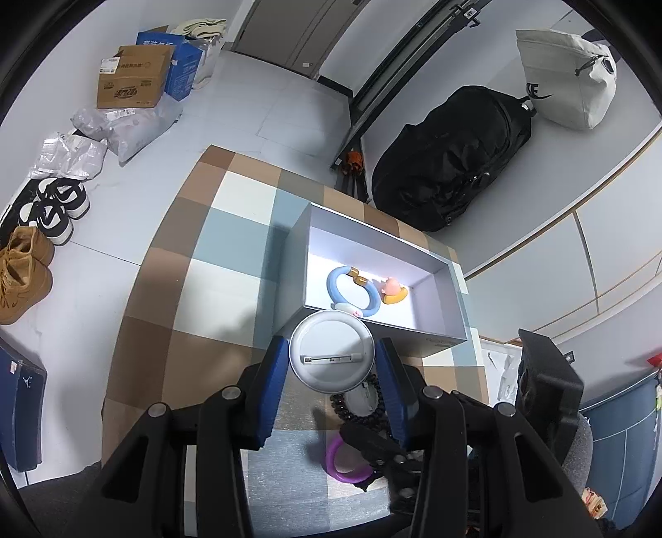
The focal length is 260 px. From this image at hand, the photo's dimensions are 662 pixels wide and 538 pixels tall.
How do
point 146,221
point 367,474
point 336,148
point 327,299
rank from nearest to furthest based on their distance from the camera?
point 367,474, point 327,299, point 146,221, point 336,148

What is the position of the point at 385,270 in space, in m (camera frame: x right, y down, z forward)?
(0.063, -0.013, 0.286)

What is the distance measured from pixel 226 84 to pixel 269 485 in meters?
1.760

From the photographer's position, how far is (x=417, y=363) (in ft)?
0.871

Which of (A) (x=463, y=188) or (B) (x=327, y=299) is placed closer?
(B) (x=327, y=299)

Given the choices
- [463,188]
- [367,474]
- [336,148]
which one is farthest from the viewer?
[336,148]

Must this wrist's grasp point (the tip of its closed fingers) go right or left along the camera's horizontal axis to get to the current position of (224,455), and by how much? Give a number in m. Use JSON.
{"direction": "left", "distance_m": 0.027}

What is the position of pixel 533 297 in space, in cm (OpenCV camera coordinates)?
(64.6, 4.8, 62.3)

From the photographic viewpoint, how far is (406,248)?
25.5 cm

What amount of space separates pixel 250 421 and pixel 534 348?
0.177 meters

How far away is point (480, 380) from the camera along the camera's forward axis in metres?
0.312

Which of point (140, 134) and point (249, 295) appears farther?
point (140, 134)

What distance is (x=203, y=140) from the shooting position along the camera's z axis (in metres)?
0.824

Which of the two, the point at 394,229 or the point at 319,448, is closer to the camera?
the point at 319,448

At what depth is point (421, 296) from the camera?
30.3cm

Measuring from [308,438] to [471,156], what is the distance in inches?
21.11

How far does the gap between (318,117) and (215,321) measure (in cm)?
162.1

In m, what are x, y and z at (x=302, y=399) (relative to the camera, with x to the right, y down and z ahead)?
(-0.022, 0.092, 0.186)

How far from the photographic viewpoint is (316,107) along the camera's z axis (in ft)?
4.802

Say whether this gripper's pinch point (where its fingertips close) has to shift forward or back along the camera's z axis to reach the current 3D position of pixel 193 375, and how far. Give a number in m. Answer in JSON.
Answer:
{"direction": "forward", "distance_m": 0.022}

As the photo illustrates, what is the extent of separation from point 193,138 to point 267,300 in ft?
3.179

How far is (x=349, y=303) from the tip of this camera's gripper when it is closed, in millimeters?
112

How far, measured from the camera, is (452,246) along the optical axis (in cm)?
57.7

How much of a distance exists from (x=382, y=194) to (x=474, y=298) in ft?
1.255

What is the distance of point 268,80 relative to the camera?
54.17 inches

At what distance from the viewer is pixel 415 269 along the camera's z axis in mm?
286

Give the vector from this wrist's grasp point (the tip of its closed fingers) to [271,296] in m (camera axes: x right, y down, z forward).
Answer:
(-0.050, -0.022, 0.086)
